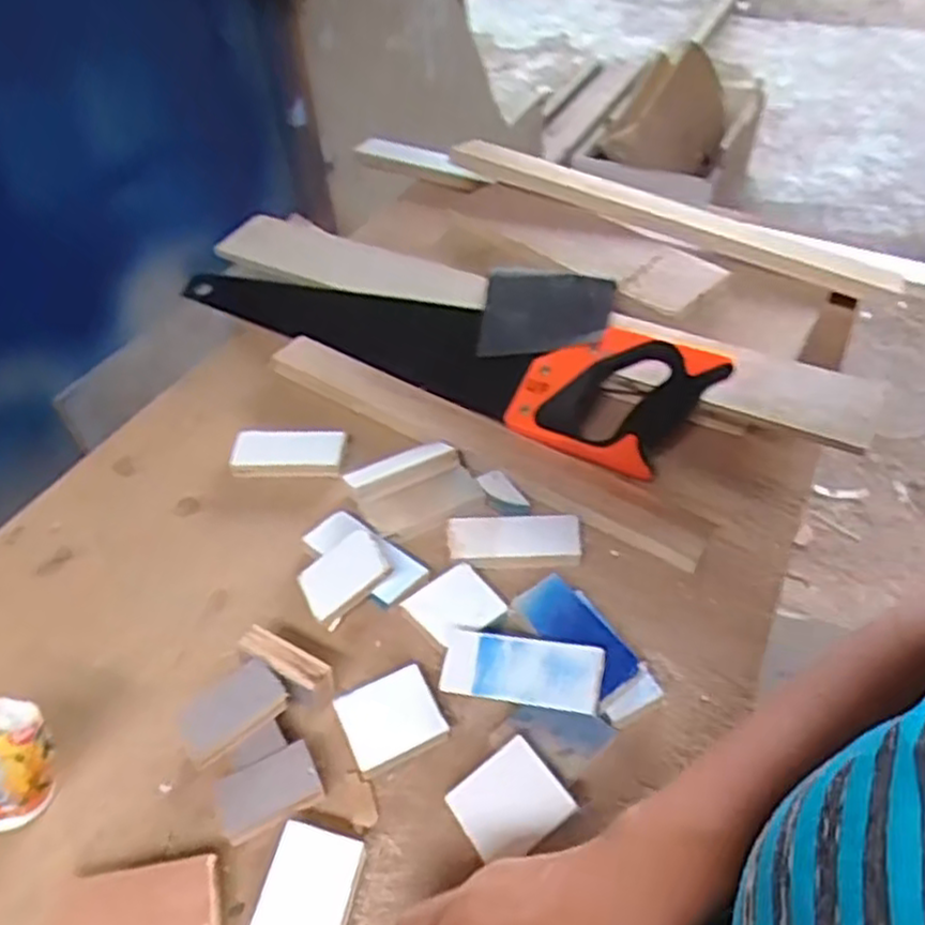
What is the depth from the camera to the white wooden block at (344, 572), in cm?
52.2
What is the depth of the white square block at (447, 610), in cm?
52.0
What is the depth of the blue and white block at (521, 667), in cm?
46.7
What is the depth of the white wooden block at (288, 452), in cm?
62.3
